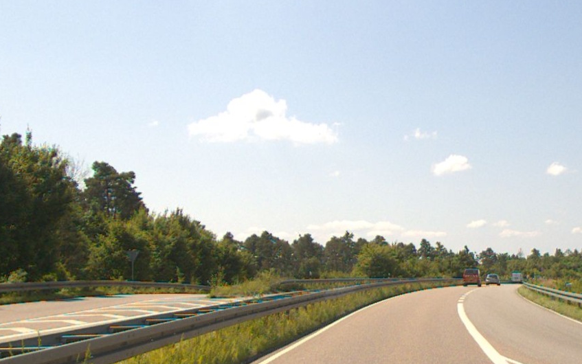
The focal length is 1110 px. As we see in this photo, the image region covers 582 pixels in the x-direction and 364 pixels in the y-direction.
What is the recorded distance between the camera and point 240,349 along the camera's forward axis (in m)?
19.1

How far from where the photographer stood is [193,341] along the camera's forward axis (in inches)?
663

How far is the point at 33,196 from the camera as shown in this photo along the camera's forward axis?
5422cm

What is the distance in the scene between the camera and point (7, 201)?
51740mm

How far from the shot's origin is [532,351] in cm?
2070

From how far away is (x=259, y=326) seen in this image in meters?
23.2

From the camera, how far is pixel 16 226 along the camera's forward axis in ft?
182
